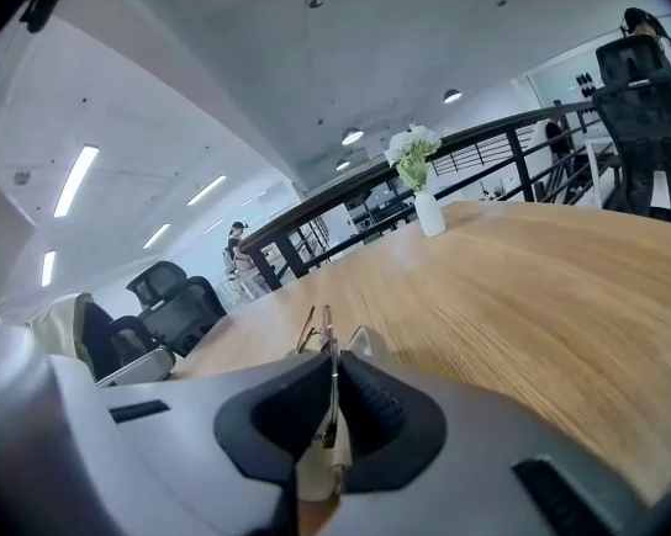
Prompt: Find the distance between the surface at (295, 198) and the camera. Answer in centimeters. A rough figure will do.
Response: 508 centimeters from the camera.

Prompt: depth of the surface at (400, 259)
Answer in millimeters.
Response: Its depth is about 451 millimeters.

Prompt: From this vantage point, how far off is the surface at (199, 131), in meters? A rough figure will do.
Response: I'd estimate 2.73 meters.

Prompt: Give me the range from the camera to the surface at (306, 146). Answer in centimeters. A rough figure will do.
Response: Looks like 489 centimeters.

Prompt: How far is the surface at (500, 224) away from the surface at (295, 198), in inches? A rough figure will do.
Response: 210 inches

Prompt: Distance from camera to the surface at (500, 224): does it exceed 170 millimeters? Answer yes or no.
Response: Yes.

